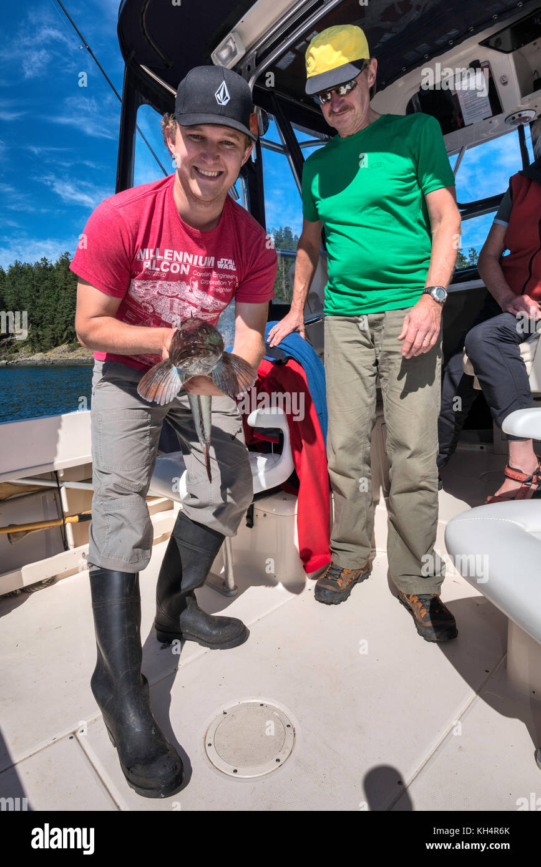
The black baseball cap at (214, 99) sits 118 cm from the camera.
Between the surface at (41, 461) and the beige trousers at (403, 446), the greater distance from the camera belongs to the surface at (41, 461).
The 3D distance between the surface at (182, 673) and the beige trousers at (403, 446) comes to 88 cm.
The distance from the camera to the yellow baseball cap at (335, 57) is 151 cm.
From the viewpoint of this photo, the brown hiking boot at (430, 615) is 156 cm away.
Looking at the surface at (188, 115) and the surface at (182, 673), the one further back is the surface at (182, 673).
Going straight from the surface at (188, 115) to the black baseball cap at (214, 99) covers 6 cm.
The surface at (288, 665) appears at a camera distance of 148 cm.
